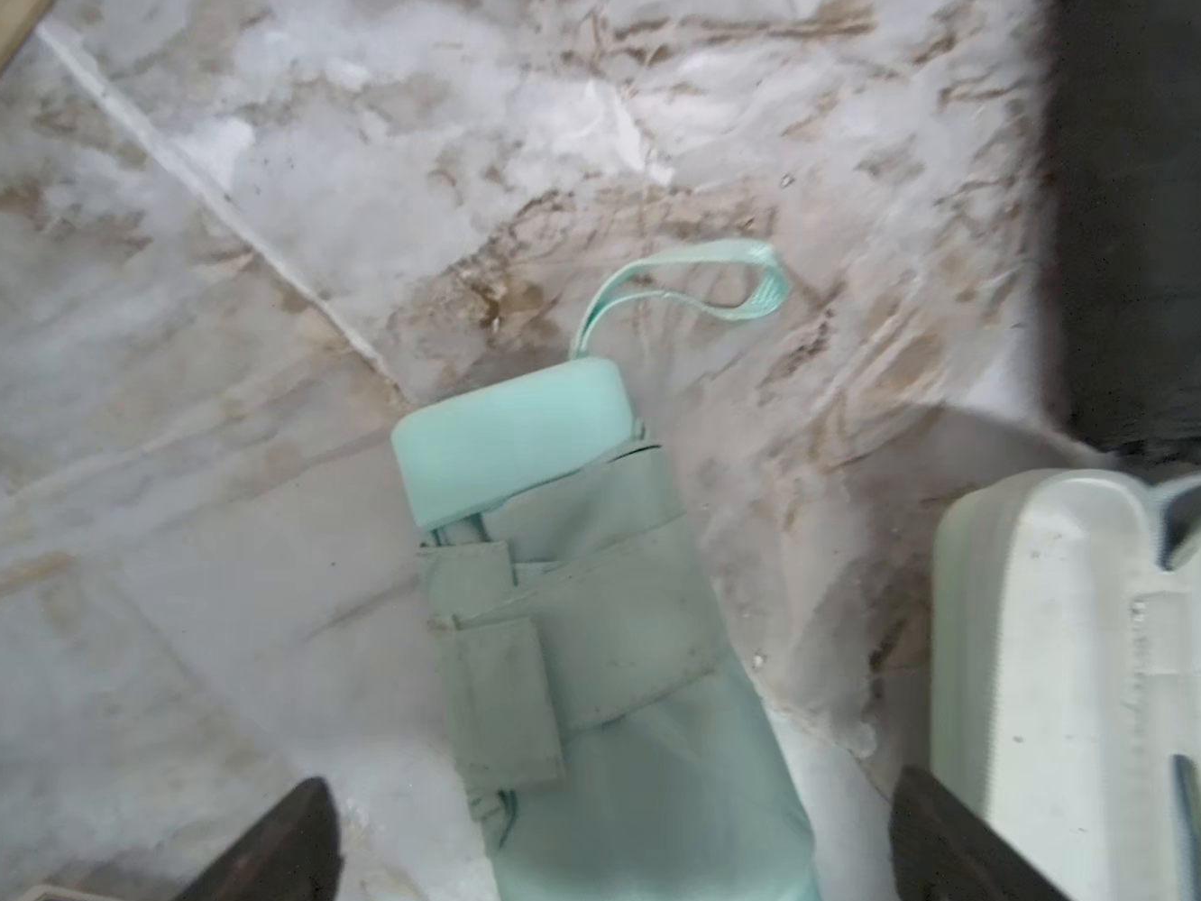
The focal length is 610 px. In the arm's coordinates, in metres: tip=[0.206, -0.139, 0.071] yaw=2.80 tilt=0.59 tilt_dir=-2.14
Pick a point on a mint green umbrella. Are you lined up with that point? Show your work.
Mint green umbrella: pixel (607, 647)
Going straight down, the gripper lands at: (602, 752)
Error right in the image: about 0.001 m
Error up in the image: about 0.018 m
Image right, in the arm's axes = (cos(yaw), sin(yaw)) = (cos(2.80), sin(2.80)) = (-0.942, 0.335)
Image up, in the arm's axes = (-sin(yaw), cos(yaw)) = (-0.335, -0.942)
Move = error right * image right + error up * image up = 0.001 * (-0.942, 0.335) + 0.018 * (-0.335, -0.942) = (-0.007, -0.017) m
Goal = tip + move = (0.206, -0.139) + (-0.007, -0.017) = (0.199, -0.156) m
Distance to move = sqrt((-0.007)^2 + (-0.017)^2) = 0.018 m
Lined up (within 0.02 m)? 0.018 < 0.02, so yes
